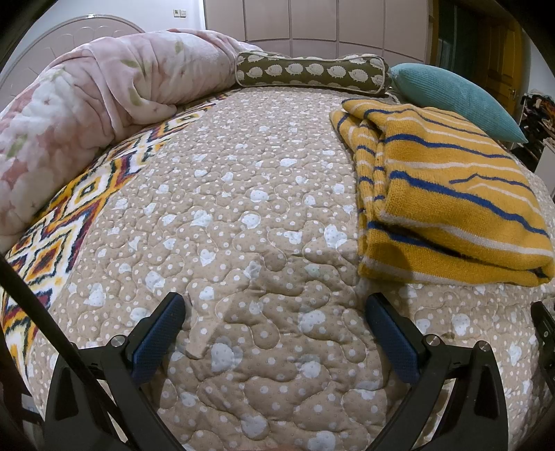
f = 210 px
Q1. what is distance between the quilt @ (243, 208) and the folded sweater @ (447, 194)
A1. 13 cm

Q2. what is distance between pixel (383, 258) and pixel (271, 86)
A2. 55 cm

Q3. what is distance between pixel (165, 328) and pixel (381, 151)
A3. 18 cm

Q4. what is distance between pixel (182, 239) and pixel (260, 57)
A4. 54 cm

